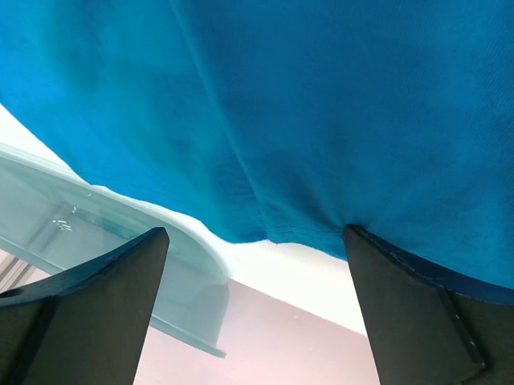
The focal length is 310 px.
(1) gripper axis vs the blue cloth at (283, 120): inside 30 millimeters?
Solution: no
